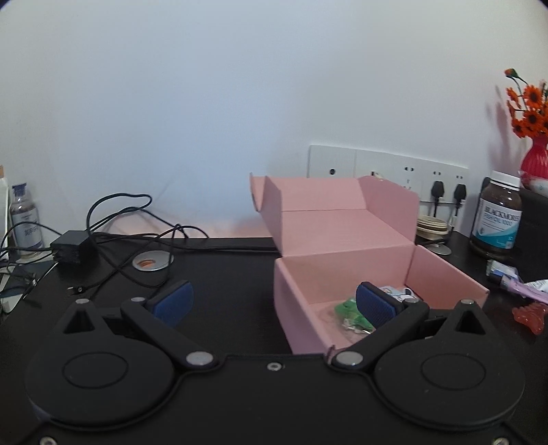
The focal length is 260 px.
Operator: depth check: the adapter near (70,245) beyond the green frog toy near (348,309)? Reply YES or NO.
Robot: YES
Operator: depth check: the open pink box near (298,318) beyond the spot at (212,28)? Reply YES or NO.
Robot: NO
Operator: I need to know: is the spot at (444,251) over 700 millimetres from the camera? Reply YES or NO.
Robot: NO
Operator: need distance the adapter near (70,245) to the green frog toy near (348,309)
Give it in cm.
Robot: 35.5
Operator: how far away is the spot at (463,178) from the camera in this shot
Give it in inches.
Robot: 19.1
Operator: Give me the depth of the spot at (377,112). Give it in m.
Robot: 0.417
